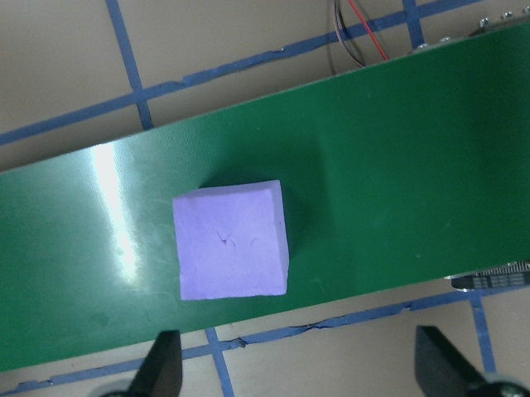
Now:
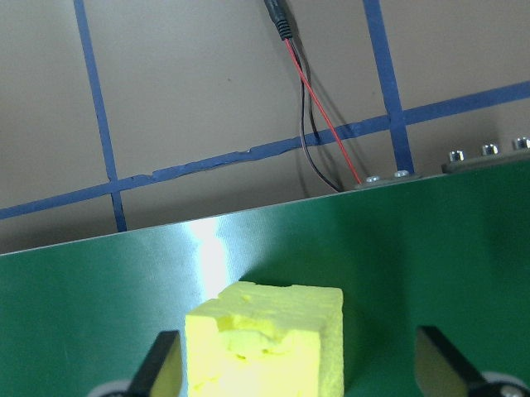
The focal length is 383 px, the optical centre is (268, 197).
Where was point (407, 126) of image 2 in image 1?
[420, 19]
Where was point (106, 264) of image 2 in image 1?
[176, 149]
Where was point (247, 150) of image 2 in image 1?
[280, 49]
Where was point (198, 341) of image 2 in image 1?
moved
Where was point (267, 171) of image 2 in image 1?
[300, 67]
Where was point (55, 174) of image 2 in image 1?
[64, 90]
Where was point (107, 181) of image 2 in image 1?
[131, 91]
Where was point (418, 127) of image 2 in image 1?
[429, 20]
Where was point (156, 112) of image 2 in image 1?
[182, 17]
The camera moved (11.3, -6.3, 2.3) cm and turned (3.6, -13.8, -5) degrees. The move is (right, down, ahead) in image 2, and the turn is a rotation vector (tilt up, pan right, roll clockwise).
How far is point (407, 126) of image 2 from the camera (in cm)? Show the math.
Same point in image 1: (420, 19)
Lens distortion: small
Corrected for the turn = (420, 19) rotated by (-3.6, 13.8, 5) degrees = (551, 44)
Parallax in x = 551 - 407 = 144 px
Pixels from centre = 551 - 268 = 283 px
Depth = (focal length * move right - pixels from centre * move ahead) / parallax = (383 * 11.3 - 283 * 2.3) / 144 = (4327.9 - 650.9) / 144 = 3677 / 144 = 25.5 cm
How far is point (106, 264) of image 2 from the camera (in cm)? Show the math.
Same point in image 1: (176, 149)
Lens distortion: small
Corrected for the turn = (176, 149) rotated by (-3.6, 13.8, 5) degrees = (273, 171)
Parallax in x = 273 - 106 = 167 px
Pixels from centre = 273 - 268 = 5 px
Depth = (focal length * move right - pixels from centre * move ahead) / parallax = (383 * 11.3 - 5 * 2.3) / 167 = (4327.9 - 11.5) / 167 = 4316.4 / 167 = 25.8 cm
